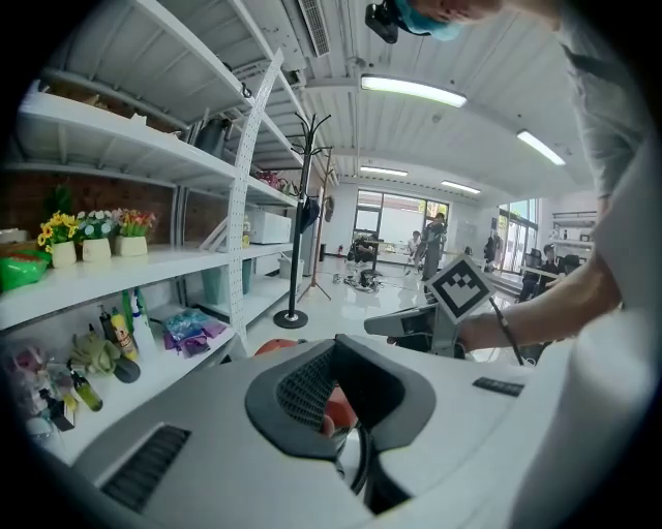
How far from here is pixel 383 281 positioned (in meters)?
2.926

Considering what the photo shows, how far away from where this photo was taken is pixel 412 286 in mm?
2749

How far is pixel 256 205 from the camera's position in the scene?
163.1 cm

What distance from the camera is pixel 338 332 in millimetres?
1205

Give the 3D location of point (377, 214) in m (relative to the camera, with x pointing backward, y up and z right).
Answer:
(-4.646, 1.570, 1.357)

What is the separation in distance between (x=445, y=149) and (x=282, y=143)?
3.426 metres

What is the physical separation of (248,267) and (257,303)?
0.309 m

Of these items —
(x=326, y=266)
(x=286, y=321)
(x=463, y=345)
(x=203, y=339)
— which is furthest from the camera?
(x=326, y=266)

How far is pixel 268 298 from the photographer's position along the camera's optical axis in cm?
124.4

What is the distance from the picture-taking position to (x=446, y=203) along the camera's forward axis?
4434mm

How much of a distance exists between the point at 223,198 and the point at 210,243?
0.761 m

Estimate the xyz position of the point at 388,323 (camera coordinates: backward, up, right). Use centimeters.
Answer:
(-21.7, -8.9, 8.2)

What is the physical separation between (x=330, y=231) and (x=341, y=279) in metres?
2.511

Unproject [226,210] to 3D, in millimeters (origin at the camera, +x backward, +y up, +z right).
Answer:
(-1296, 529, -1046)

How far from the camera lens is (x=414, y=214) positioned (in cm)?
454.7

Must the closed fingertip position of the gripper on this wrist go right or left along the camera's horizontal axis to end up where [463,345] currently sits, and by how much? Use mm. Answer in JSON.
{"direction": "right", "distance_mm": 177}

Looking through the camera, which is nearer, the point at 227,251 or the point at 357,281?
the point at 227,251

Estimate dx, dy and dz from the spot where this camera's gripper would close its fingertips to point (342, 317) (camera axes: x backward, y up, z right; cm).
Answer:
(-133.1, -45.8, 8.1)

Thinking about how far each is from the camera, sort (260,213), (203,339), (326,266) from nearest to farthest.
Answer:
(203,339) → (260,213) → (326,266)

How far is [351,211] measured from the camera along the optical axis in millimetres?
4681

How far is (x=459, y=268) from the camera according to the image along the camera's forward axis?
158 millimetres

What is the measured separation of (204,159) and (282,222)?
0.935 metres

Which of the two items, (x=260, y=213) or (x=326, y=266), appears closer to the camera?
(x=260, y=213)

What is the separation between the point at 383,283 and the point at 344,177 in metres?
3.613

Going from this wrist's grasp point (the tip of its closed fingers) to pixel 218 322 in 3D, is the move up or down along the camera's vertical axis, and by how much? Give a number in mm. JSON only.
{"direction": "down", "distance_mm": 277}

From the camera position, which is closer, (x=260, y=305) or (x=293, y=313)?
(x=260, y=305)

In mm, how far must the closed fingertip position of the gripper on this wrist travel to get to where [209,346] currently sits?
839
